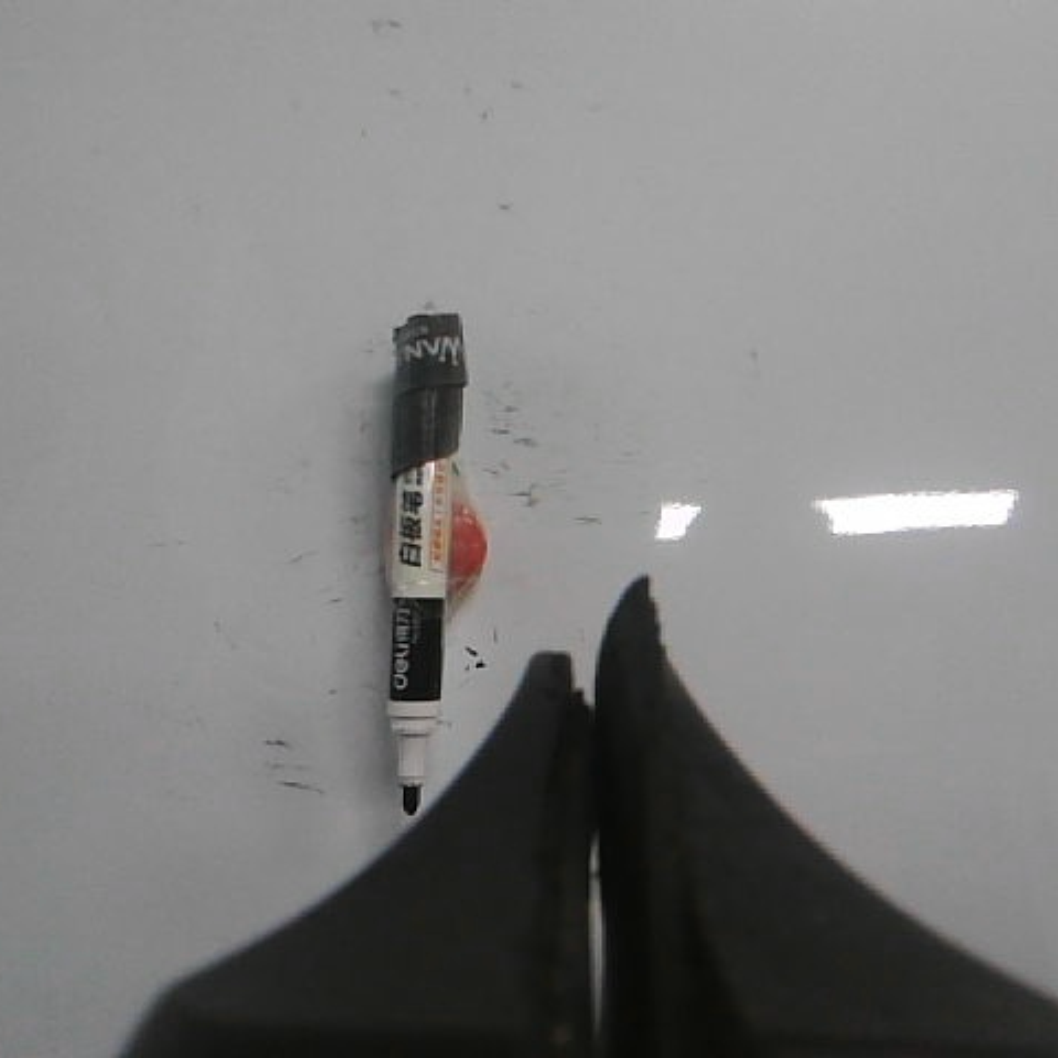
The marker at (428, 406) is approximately 0.6 inches in width.
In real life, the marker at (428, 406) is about 5.1 inches long.
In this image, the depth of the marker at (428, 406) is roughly 11.9 inches.
